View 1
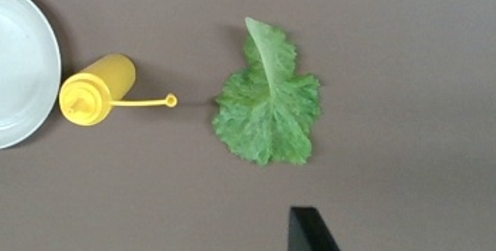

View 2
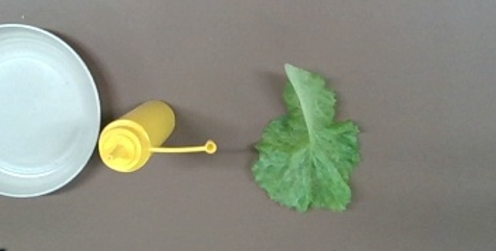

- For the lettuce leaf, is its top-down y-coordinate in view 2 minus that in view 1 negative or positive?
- Positive
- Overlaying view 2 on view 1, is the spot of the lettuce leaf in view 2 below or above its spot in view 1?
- Below
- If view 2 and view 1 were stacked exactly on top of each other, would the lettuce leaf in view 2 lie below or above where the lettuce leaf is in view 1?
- Below
